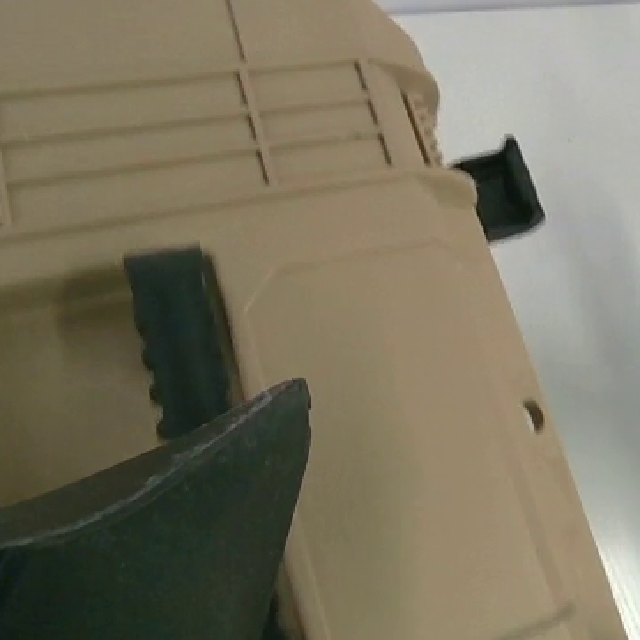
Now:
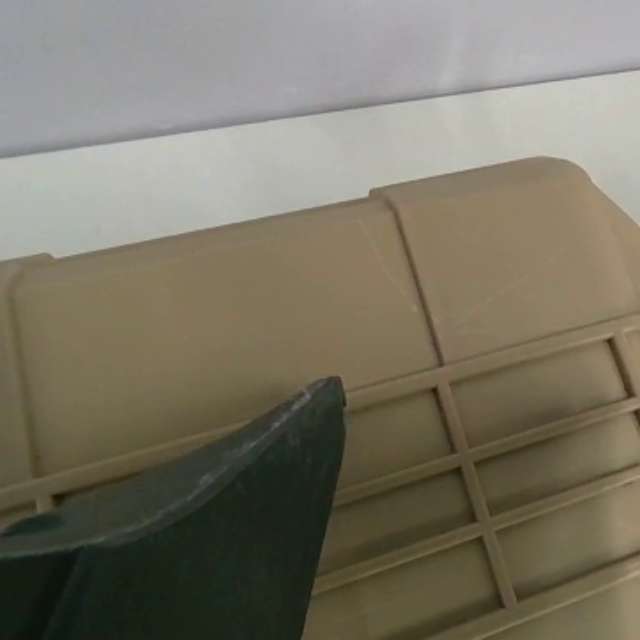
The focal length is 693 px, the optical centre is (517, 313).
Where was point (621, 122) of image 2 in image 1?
[473, 49]
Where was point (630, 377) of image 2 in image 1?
[369, 87]
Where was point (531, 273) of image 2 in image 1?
[312, 30]
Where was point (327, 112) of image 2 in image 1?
hidden
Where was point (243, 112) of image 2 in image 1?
hidden
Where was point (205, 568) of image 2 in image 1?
on the gripper
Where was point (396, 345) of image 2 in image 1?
[219, 58]
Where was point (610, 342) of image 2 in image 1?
[360, 70]
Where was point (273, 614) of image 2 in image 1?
on the gripper
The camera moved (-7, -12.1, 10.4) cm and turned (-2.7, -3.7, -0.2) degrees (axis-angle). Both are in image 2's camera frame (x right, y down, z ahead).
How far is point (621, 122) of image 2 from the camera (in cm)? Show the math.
Same point in image 1: (473, 49)
Lens distortion: small
With the camera's turn undone = (473, 49) rotated by (2.7, 3.7, 0.2) degrees = (518, 11)
Parallax in y = 11 - 122 = -111 px
Pixels from centre = 11 - 313 = -302 px
Depth = (focal length * move down - pixels from centre * move ahead) / parallax = (693 * (-12.1) - (-302) * 10.4) / (-111) = (-8385.3 - (-3140.8)) / (-111) = -5244.5 / (-111) = 47.2 cm
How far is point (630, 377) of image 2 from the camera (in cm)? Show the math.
Same point in image 1: (369, 87)
Lens distortion: small
With the camera's turn undone = (369, 87) rotated by (2.7, 3.7, 0.2) degrees = (414, 53)
Parallax in y = 53 - 377 = -324 px
Pixels from centre = 53 - 313 = -260 px
Depth = (focal length * move down - pixels from centre * move ahead) / parallax = (693 * (-12.1) - (-260) * 10.4) / (-324) = (-8385.3 - (-2704)) / (-324) = -5681.3 / (-324) = 17.5 cm
